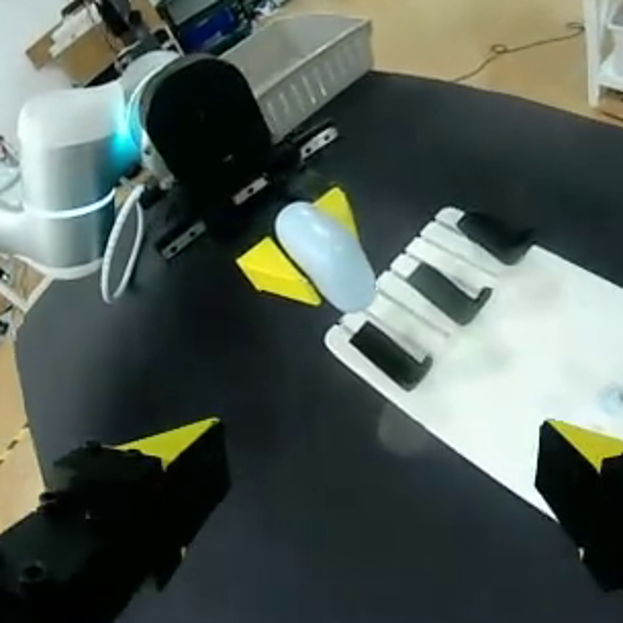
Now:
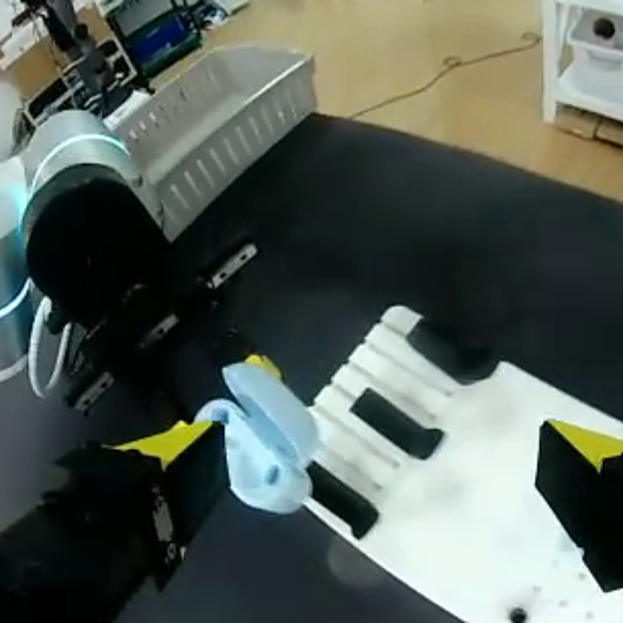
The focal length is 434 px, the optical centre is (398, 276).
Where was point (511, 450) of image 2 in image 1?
[553, 324]
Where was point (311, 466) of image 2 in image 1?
[365, 326]
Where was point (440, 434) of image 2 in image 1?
[487, 299]
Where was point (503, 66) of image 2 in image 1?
[548, 52]
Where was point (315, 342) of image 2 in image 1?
[376, 237]
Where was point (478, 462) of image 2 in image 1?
[523, 334]
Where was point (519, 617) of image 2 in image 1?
hidden
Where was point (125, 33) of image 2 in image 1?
[176, 23]
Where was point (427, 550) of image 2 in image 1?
[474, 412]
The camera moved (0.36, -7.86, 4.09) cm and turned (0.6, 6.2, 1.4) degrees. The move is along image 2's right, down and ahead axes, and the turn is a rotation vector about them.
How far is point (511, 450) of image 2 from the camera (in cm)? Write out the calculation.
Match in image 1: (553, 324)
Lens distortion: too large to triangulate
Depth ≈ 25.2 cm
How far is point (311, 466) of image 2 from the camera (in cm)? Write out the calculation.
Match in image 1: (365, 326)
Lens distortion: too large to triangulate
Depth ≈ 24.5 cm
